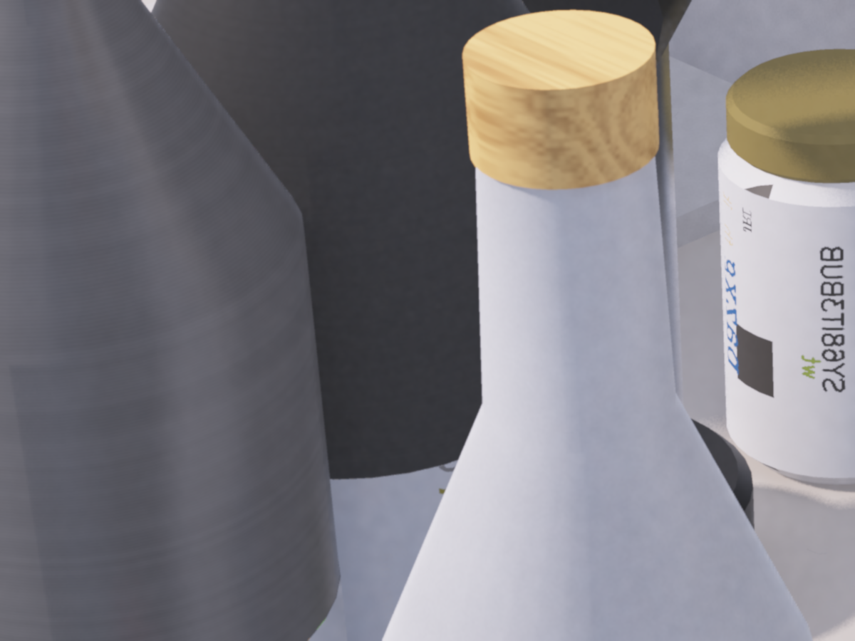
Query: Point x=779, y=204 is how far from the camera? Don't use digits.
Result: Ninety centimetres
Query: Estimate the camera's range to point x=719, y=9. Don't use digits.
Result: One hundred sixteen centimetres
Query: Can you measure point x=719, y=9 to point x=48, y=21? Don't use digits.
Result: Sixty-two centimetres
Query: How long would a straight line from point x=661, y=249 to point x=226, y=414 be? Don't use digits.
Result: Eleven centimetres
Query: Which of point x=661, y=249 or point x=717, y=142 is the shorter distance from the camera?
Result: Point x=661, y=249
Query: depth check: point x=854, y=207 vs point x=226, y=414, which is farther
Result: Point x=854, y=207
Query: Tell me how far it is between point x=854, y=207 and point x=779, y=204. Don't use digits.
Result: Two centimetres
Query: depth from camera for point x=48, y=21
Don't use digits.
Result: Fifty-six centimetres
